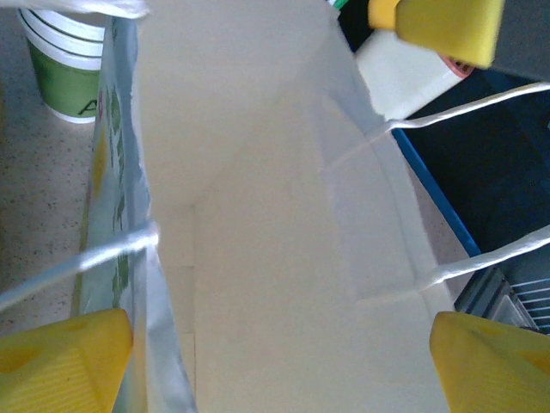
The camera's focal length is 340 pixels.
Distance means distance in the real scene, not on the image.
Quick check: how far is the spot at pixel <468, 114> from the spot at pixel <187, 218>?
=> Approx. 54.2 centimeters.
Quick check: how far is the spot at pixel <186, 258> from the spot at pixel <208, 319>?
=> Approx. 6.9 centimeters.
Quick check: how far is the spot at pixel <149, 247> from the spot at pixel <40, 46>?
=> Approx. 26.4 centimeters.
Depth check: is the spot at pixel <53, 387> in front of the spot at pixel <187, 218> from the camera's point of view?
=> Yep.
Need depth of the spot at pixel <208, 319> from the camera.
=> Approx. 31.0 centimeters.
